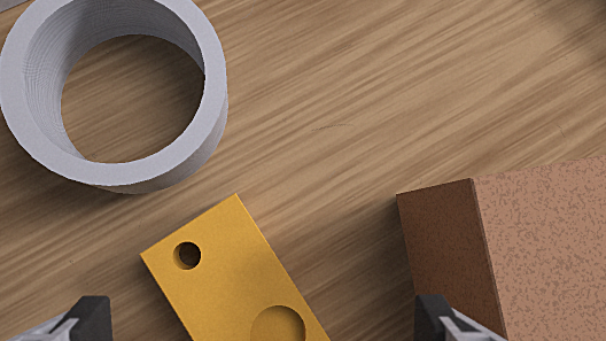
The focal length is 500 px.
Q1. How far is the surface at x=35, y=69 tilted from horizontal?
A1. 90 deg.

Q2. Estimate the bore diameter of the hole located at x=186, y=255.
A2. 1.3 centimetres.

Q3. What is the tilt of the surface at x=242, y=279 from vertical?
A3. 90 deg.

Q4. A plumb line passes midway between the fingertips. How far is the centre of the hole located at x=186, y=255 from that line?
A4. 3.0 centimetres.

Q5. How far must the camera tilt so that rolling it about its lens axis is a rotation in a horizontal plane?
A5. 10 deg.

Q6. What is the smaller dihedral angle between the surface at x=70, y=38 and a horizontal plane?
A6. 90 deg.

